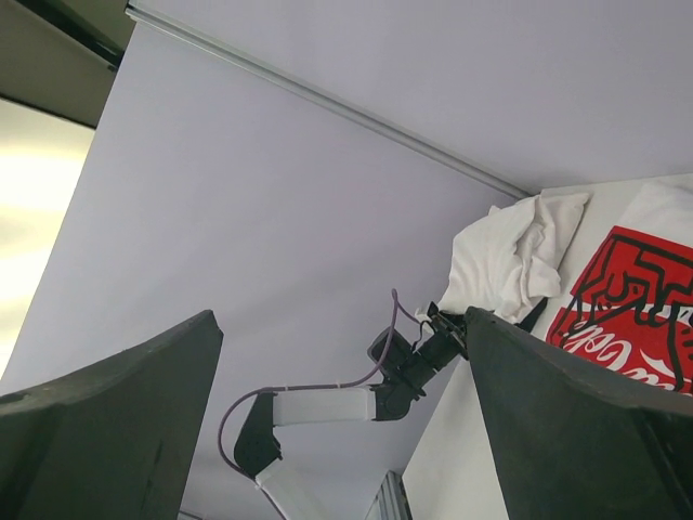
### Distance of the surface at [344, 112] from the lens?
approximately 0.902 m

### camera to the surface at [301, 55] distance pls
approximately 0.734 m

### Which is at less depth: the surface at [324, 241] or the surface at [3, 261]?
the surface at [324, 241]

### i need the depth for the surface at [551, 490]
approximately 0.088 m

